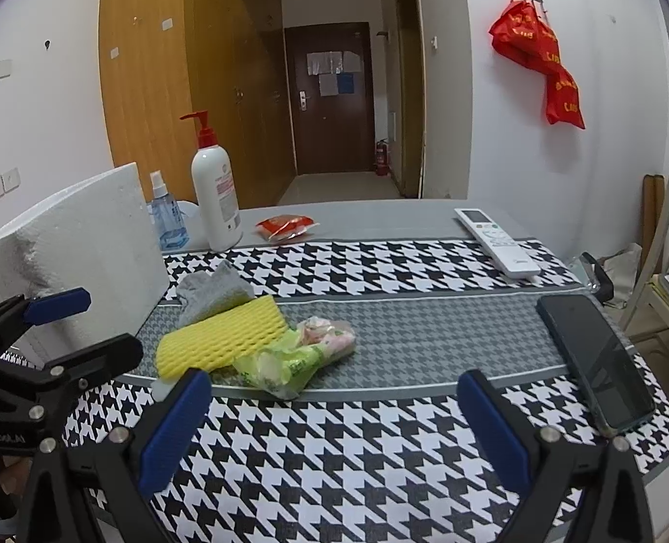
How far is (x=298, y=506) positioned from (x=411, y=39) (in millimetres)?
2911

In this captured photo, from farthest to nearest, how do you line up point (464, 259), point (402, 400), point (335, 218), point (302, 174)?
point (302, 174) → point (335, 218) → point (464, 259) → point (402, 400)

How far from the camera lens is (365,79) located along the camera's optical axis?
123.04 inches

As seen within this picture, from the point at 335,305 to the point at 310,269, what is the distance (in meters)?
0.074

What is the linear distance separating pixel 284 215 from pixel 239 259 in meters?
0.097

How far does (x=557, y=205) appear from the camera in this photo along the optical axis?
1.199 m

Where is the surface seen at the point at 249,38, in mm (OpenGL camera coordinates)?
(-673, 1887, -1788)

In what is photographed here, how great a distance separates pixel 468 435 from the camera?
0.159 m

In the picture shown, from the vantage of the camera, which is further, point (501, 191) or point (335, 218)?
point (501, 191)

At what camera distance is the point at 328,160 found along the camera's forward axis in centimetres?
371.2

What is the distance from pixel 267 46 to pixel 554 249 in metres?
2.950

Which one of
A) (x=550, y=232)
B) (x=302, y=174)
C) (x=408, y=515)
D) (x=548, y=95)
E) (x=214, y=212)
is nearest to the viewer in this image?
(x=408, y=515)

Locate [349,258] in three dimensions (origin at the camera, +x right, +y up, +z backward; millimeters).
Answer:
(18, 16, -362)

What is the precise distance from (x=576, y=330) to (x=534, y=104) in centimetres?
130.5

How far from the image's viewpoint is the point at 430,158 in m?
1.765

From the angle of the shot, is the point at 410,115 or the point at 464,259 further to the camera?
the point at 410,115

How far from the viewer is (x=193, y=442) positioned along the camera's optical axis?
0.164 metres

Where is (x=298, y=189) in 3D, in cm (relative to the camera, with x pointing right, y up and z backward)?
(-39.6, 92.6, -324.7)

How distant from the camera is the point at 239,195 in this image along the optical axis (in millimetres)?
1869

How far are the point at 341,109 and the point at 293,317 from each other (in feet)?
12.186

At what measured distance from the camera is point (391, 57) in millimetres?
2578

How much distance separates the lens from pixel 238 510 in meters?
0.125

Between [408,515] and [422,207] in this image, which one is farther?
[422,207]
